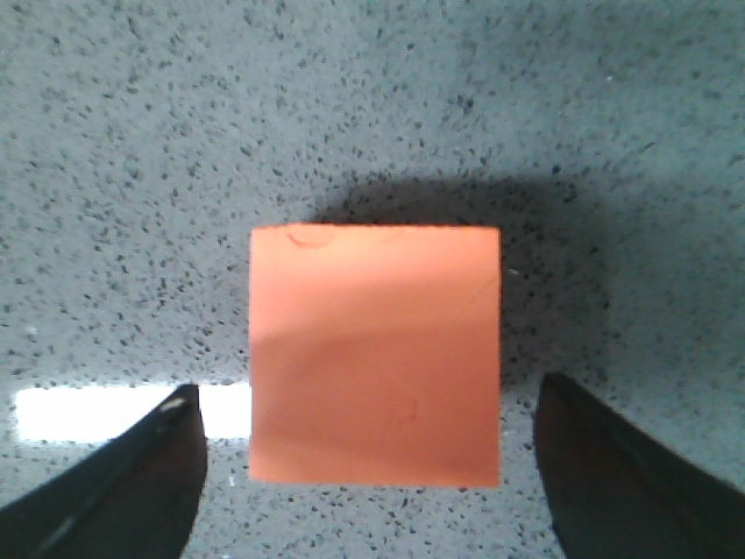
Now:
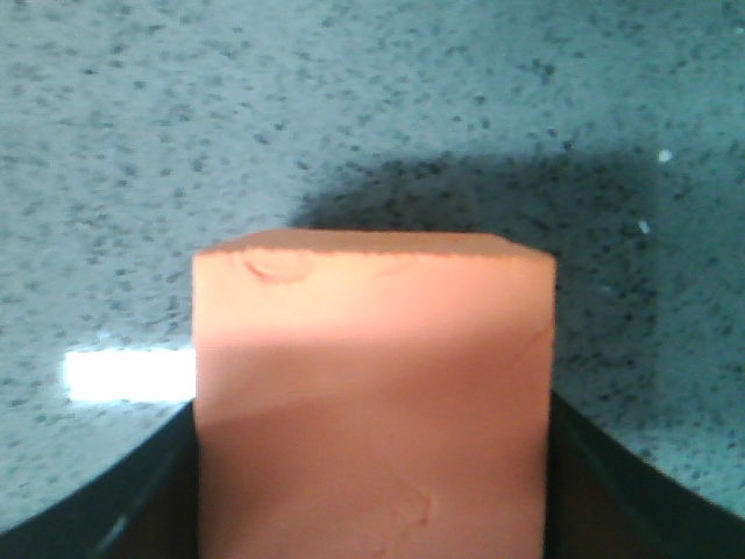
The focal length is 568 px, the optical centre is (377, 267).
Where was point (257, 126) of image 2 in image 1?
[242, 141]
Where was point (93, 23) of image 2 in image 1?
[113, 59]
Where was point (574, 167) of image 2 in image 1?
[488, 177]
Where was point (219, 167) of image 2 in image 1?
[209, 173]
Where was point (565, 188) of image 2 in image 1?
[482, 193]
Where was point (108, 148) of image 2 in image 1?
[119, 156]
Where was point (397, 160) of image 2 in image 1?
[353, 169]
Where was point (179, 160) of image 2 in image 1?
[177, 166]
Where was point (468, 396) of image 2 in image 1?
moved
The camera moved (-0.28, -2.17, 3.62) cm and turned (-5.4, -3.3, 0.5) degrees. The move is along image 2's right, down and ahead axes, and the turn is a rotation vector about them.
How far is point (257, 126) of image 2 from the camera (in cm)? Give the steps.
In image 1: (242, 141)
Lens distortion: small
Corrected for the turn = (242, 141) rotated by (5.4, 3.3, -0.5) degrees = (272, 86)
Parallax in y = 86 - 126 = -40 px
Pixels from centre = 86 - 267 = -181 px
Depth = (focal length * move down - pixels from centre * move ahead) / parallax = (568 * (-2.17) - (-181) * 3.62) / (-40) = (-1232.56 - (-655.22)) / (-40) = -577.34 / (-40) = 14.4 cm
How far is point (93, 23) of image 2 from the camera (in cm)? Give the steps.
In image 1: (113, 59)
Lens distortion: small
Corrected for the turn = (113, 59) rotated by (5.4, 3.3, -0.5) degrees = (140, 4)
Parallax in x = 140 - 93 = 47 px
Pixels from centre = 140 - 377 = -237 px
Depth = (focal length * move right - pixels from centre * move ahead) / parallax = (568 * (-0.28) - (-237) * 3.62) / 47 = (-159.04 - (-857.94)) / 47 = 698.9 / 47 = 14.9 cm
